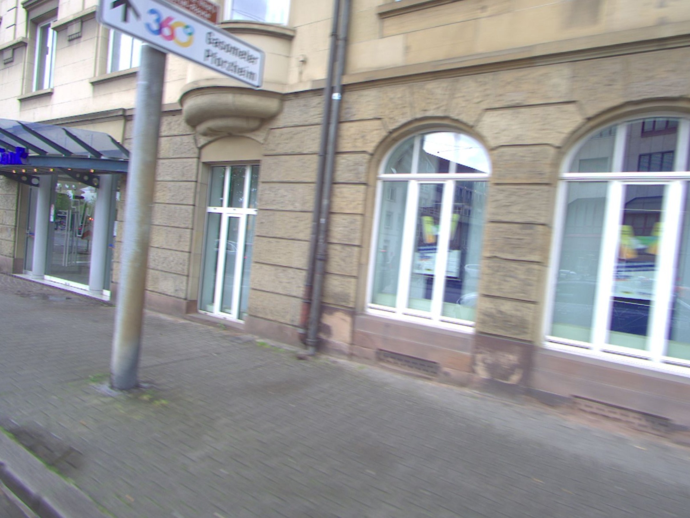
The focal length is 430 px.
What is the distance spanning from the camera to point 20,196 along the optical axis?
1155 centimetres

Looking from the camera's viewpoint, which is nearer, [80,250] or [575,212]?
[575,212]

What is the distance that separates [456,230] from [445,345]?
1.42 meters

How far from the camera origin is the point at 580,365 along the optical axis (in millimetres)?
3918

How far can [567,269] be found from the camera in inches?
180

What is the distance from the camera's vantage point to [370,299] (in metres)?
5.54

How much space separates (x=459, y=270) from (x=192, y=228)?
4.56 m

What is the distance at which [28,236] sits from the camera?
1169 cm

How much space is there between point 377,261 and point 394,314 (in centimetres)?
73

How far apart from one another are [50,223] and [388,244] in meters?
9.43

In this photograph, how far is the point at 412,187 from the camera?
5.25 meters

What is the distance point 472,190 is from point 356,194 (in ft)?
4.77

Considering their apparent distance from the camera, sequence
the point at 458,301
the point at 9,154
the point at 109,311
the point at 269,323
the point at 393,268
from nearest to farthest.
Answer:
the point at 458,301
the point at 393,268
the point at 269,323
the point at 109,311
the point at 9,154

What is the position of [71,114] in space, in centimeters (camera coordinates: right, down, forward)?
(-609, -311, 1004)

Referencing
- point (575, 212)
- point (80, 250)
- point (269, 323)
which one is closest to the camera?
point (575, 212)

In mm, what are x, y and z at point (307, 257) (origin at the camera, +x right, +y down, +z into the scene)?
(-511, -26, 5879)

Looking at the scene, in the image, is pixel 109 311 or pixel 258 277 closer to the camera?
pixel 258 277

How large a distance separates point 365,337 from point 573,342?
236 centimetres

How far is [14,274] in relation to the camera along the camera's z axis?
11541 mm

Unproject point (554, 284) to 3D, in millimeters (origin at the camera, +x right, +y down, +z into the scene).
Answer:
(2168, 251, 4255)

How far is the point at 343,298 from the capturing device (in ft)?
18.1

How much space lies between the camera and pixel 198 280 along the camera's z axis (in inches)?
295

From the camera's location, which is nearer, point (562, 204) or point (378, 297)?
point (562, 204)
